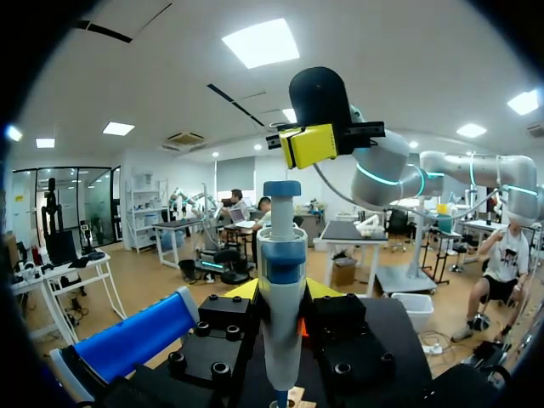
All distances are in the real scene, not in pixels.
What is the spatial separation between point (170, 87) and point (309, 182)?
4.36 meters

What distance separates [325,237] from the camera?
178.7 cm

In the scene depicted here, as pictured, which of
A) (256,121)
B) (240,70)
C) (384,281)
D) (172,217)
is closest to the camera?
(240,70)

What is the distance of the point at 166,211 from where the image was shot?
14.391ft

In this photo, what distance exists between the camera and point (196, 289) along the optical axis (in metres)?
2.06

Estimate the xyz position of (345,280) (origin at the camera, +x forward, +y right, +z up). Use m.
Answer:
(2.167, 0.866, -0.916)

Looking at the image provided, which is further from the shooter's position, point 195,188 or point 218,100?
point 195,188

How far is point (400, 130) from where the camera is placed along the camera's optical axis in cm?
295.6

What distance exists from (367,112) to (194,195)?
17.809ft

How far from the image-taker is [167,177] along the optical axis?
14.563ft

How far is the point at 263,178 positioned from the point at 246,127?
2.34m

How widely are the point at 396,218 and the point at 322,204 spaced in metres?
1.79

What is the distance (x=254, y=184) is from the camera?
5.75 meters

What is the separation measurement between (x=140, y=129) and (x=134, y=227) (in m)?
2.15

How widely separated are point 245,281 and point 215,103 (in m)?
2.49

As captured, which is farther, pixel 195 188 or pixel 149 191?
pixel 195 188

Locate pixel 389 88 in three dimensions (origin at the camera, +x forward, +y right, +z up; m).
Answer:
(1.666, 1.472, 1.660)

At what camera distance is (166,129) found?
109.54 inches

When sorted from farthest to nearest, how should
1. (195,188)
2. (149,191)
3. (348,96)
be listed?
(195,188)
(149,191)
(348,96)

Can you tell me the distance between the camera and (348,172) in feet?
16.28

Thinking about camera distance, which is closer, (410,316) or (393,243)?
(410,316)

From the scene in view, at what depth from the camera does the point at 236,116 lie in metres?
2.86

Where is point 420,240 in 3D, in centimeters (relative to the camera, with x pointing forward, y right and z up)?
(181.2, 182.4, -37.8)
